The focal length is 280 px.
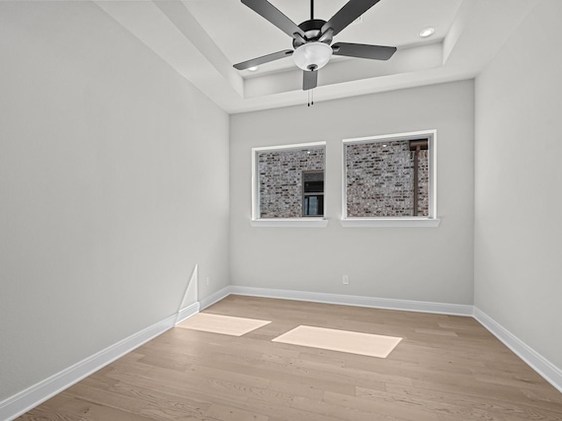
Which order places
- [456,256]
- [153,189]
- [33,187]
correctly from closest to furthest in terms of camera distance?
[33,187]
[153,189]
[456,256]

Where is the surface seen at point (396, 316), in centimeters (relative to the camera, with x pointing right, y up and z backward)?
(132, -122, -321)

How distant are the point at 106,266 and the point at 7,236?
71 cm

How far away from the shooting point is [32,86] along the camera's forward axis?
64.6 inches

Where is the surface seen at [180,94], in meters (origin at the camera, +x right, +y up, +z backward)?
(-1.11, 1.28, -2.99)

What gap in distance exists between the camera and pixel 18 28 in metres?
1.57

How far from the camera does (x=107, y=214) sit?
7.05 ft

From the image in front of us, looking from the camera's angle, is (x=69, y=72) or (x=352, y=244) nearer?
(x=69, y=72)

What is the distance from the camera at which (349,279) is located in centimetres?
363

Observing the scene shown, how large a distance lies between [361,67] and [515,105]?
1515 millimetres

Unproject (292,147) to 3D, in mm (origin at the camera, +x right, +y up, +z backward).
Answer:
(161, 903, -3946)

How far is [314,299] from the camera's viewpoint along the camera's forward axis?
3.77m

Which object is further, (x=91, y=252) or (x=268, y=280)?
(x=268, y=280)

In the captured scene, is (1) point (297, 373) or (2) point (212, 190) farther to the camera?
(2) point (212, 190)

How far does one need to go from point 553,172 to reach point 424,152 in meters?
1.63

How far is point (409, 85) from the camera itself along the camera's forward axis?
3.35 m

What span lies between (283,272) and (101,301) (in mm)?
2306

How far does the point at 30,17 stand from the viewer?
63.8 inches

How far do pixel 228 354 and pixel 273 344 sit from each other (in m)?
0.42

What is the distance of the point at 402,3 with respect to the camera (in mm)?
2401

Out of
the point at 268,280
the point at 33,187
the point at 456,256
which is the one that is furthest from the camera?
the point at 268,280

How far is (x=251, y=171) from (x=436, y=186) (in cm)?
241

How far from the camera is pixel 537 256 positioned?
2147 mm
